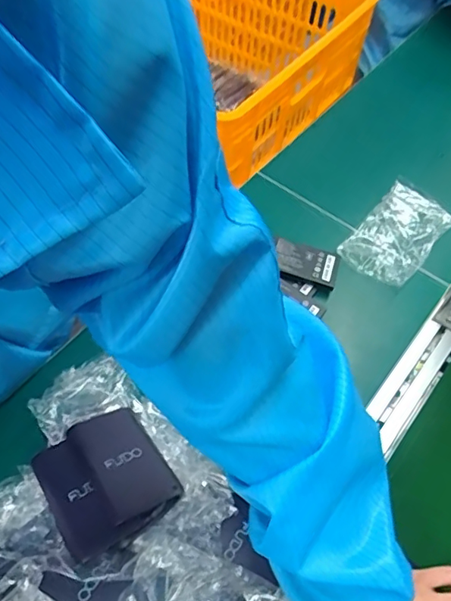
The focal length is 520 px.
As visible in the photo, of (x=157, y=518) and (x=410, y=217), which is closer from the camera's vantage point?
(x=157, y=518)

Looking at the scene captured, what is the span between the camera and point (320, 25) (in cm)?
102.2

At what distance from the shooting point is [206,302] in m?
0.267

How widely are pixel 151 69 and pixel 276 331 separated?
0.143 metres

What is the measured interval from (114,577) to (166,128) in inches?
14.14

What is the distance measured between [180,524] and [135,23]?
404 millimetres

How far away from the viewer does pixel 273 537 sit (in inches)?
13.29

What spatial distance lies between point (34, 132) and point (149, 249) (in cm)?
7.1

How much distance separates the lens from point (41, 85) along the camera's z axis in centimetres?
14.1

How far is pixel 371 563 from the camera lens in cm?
34.9

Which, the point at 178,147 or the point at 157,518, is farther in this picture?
the point at 157,518

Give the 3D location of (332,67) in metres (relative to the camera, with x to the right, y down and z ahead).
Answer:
(0.207, -0.451, 1.013)

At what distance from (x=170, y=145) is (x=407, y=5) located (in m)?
1.021

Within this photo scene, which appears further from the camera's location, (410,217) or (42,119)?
(410,217)

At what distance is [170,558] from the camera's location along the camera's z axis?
0.435 m

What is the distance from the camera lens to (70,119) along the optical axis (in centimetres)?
14.7

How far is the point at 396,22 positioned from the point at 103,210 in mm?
1097

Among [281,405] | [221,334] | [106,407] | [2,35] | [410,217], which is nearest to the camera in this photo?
[2,35]

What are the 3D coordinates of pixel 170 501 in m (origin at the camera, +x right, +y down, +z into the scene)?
(-0.049, 0.181, 0.459)

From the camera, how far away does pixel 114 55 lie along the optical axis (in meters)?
0.174

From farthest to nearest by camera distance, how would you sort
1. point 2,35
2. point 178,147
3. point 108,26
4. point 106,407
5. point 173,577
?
point 106,407
point 173,577
point 178,147
point 108,26
point 2,35

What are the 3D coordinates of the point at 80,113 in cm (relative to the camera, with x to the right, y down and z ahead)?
(-4.0, -5.2, 14.6)

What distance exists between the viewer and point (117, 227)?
8.10 inches
